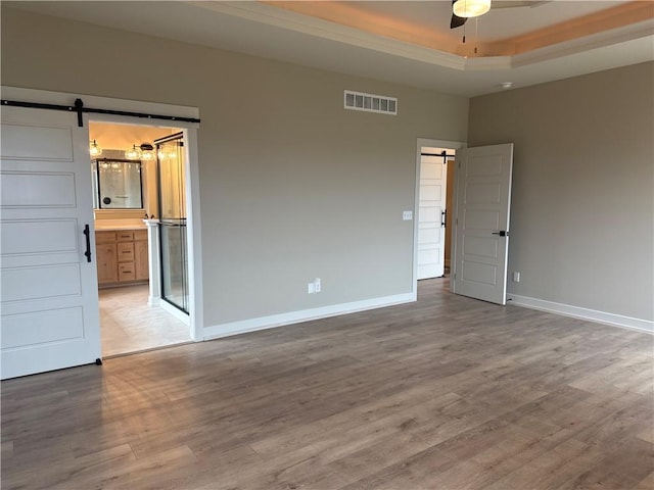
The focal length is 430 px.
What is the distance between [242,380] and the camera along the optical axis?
11.2 feet

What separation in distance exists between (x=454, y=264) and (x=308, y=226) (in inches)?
107

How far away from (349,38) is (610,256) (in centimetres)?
376

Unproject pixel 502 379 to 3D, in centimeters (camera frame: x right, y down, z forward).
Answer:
(141, 108, 343)

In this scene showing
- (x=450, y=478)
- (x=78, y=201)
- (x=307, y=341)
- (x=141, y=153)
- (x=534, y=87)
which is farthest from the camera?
(x=141, y=153)

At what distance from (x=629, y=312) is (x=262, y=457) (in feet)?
14.6

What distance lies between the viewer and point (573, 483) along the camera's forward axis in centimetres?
218

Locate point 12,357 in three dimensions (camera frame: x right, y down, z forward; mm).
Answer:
(-2499, 898, 3385)

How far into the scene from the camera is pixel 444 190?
25.6ft

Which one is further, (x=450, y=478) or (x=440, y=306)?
(x=440, y=306)

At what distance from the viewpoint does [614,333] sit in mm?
4598

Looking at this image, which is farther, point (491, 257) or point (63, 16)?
point (491, 257)

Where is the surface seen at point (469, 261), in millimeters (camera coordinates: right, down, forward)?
(2079, 246, 6207)

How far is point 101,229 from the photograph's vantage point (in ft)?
21.4

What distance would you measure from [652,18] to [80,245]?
5214 mm

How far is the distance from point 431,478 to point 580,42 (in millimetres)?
4190

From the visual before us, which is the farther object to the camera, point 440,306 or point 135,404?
point 440,306

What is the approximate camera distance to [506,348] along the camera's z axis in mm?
4129

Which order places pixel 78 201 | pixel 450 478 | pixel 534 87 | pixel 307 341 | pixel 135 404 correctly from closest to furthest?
pixel 450 478 → pixel 135 404 → pixel 78 201 → pixel 307 341 → pixel 534 87

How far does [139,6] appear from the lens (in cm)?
319

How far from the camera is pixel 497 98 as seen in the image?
5922mm

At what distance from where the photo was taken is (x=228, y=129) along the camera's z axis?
14.0 feet

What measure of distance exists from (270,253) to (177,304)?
56.9 inches
